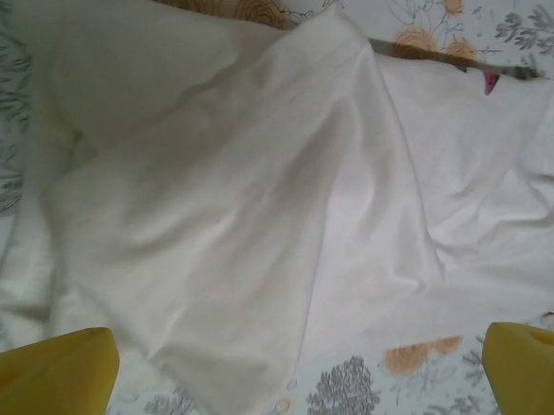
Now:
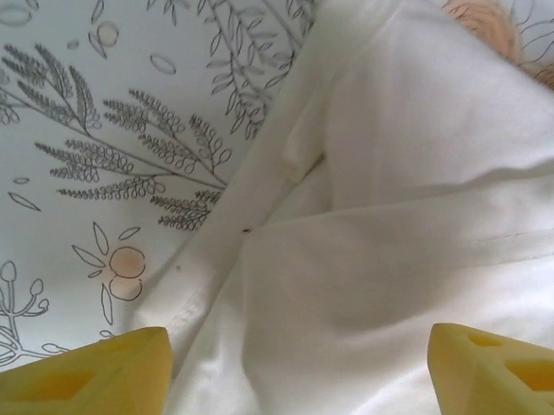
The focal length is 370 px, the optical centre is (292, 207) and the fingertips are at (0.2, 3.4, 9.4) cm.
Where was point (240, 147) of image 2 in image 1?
[21, 141]
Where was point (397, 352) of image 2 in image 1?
[179, 233]
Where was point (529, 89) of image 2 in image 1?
[202, 24]
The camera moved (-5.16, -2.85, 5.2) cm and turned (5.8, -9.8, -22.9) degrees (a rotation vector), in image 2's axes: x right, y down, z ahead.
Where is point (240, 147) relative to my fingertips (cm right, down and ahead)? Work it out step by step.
Match in image 1: (21, 141)
Lens distortion: small
With the camera's turn undone = (21, 141) rotated by (-5.8, 9.8, 22.9) degrees = (145, 106)
Parallax in x = 145 - 240 = -95 px
Pixels from centre = 145 - 292 = -147 px
Depth = (focal length · move right - pixels from centre · move ahead) / parallax = (370 · (-5.16) - (-147) · 5.2) / (-95) = (-1909.2 - (-764.4)) / (-95) = -1144.8 / (-95) = 12.1 cm
Right of the camera = (x - centre x) · depth / focal length = (240 - 292) · 12.1 / 370 = -1.7 cm
Down from the camera = (y - centre y) · depth / focal length = (147 - 207) · 12.1 / 370 = -2.0 cm
Offset = (right, down, depth) - fingertips = (-1.7, -2.0, 12.1) - (0.2, 3.4, 9.4) = (-1.9, -5.4, 2.7) cm
Would closing now pinch that exact spot? no
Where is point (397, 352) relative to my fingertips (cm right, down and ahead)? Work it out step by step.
Match in image 1: (179, 233)
Lens distortion: small
With the camera's turn undone = (179, 233) rotated by (-5.8, 9.8, 22.9) degrees = (235, 236)
Parallax in x = 235 - 397 = -162 px
Pixels from centre = 235 - 292 = -57 px
Depth = (focal length · move right - pixels from centre · move ahead) / parallax = (370 · (-5.16) - (-57) · 5.2) / (-162) = (-1909.2 - (-296.4)) / (-162) = -1612.8 / (-162) = 10.0 cm
Right of the camera = (x - centre x) · depth / focal length = (397 - 292) · 10.0 / 370 = 2.8 cm
Down from the camera = (y - centre y) · depth / focal length = (352 - 207) · 10.0 / 370 = 3.9 cm
Offset = (right, down, depth) - fingertips = (2.8, 3.9, 10.0) - (0.2, 3.4, 9.4) = (2.6, 0.5, 0.6) cm
Would closing now pinch that exact spot? maybe
